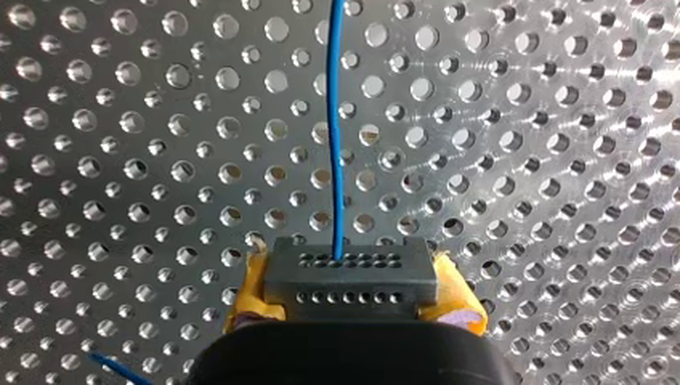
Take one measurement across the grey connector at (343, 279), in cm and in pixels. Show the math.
Actual span ≈ 4.3 cm
Endpoints: (265, 279), (435, 279)
Span in pixels = 435 − 265 = 170 px
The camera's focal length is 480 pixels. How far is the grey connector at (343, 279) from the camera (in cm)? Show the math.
Distance = focal length × actual span / span in pixels = 480 × 4.3 / 170 = 12.1 cm
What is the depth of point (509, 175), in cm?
21.2
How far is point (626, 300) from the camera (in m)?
0.23
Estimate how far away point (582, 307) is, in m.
0.23
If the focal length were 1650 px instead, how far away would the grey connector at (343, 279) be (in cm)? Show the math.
Distance = focal length × actual span / span in pixels = 1650 × 4.3 / 170 = 41.7 cm
